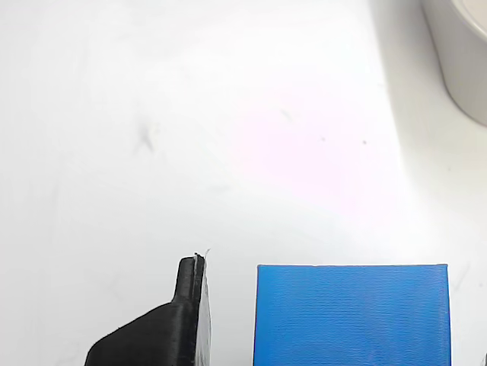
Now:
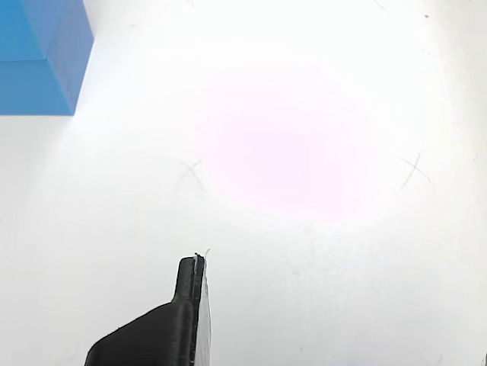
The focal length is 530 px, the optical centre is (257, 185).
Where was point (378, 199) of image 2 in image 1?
out of view
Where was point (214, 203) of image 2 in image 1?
out of view
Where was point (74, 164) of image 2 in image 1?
out of view
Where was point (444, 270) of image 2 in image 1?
out of view
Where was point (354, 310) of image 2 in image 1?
out of view
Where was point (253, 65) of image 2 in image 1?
out of view
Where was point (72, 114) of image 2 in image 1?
out of view
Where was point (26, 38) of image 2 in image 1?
out of view
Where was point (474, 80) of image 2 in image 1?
out of view
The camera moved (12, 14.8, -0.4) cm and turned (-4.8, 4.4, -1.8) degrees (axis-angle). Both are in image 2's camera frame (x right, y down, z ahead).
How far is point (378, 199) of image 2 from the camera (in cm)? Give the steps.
Match in image 1: out of view, so can't triangulate
Depth: about 23.0 cm
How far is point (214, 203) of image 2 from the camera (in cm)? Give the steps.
Match in image 1: out of view, so can't triangulate
Depth: about 22.5 cm
